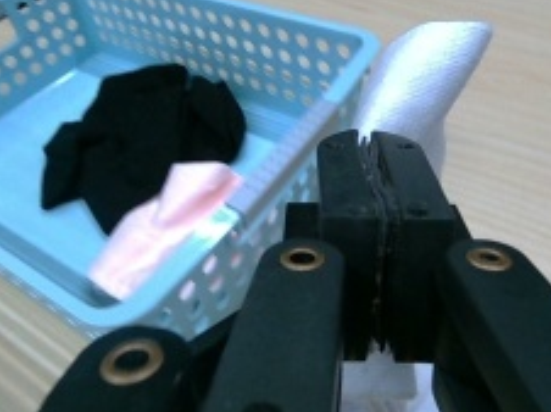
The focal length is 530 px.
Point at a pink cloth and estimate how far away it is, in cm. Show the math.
Position in the image: (157, 225)
Edge pixels: (100, 287), (217, 164)
Size in the image = sqrt((217 - 100)**2 + (287 - 164)**2) = 170 px
True size ~ 9.0 cm
Depth = focal length * true size / size in the image = 530 * 9.0 / 170 = 28.1 cm
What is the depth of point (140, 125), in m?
0.361
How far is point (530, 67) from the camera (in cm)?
41.1
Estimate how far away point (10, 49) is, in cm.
40.7
